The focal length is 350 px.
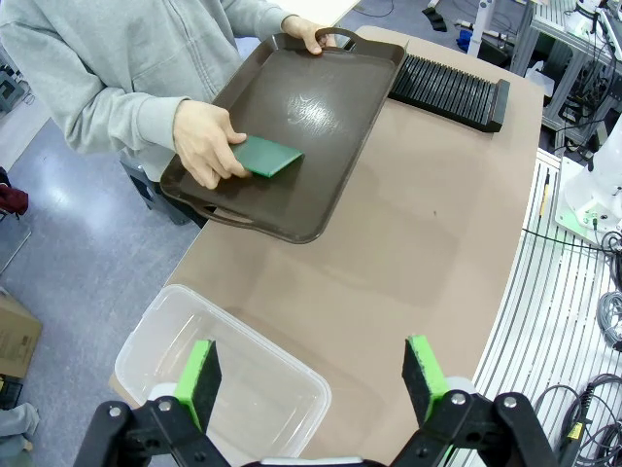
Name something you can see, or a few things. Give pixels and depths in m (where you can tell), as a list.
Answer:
- dark brown tray [311,117]: 0.535 m
- black rack [449,89]: 0.780 m
- clear tub [228,374]

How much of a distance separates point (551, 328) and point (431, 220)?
1.343 ft

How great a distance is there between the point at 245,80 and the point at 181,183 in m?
0.234

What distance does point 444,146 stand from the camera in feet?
2.405

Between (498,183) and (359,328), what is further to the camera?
(498,183)

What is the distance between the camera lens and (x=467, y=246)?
634mm

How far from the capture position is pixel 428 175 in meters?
0.705

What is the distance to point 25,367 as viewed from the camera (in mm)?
1378

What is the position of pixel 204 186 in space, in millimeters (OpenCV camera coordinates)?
(-155, -76, 492)

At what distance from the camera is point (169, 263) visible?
1.605 metres

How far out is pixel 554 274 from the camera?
718mm

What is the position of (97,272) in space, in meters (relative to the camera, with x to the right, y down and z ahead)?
(-1.131, 0.182, 1.620)

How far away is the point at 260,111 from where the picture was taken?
565 millimetres

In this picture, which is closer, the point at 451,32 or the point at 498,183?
the point at 498,183

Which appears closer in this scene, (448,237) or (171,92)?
(171,92)

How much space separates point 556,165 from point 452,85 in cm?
41.1

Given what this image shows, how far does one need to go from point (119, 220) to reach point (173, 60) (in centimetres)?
146.6

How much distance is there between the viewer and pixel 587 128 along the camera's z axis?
61.16 inches
